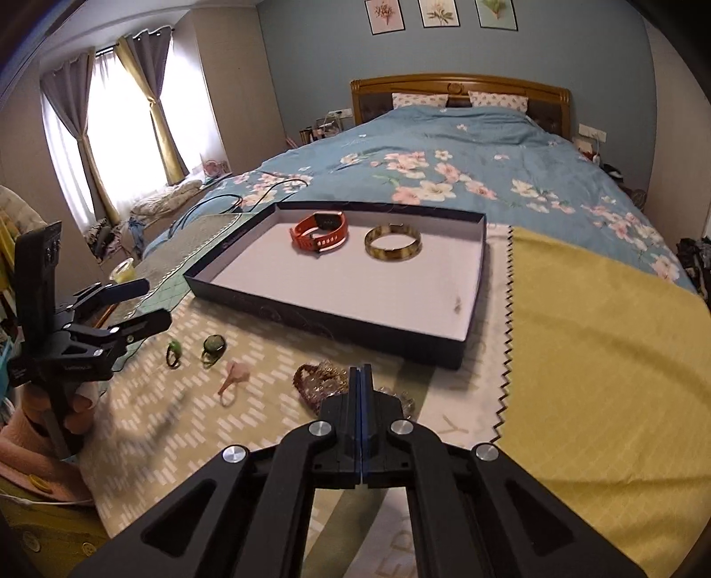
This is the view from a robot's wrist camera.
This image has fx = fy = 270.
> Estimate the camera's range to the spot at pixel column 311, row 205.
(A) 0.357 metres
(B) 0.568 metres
A
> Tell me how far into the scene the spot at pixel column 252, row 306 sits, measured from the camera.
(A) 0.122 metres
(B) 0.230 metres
B
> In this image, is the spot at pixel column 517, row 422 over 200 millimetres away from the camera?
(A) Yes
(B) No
B
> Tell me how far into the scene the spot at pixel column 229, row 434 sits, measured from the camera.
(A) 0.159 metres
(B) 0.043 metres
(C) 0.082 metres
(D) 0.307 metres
A
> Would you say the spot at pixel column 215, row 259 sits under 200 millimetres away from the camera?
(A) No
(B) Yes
A
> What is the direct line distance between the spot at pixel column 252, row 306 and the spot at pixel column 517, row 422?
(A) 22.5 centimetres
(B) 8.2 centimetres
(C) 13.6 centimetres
A
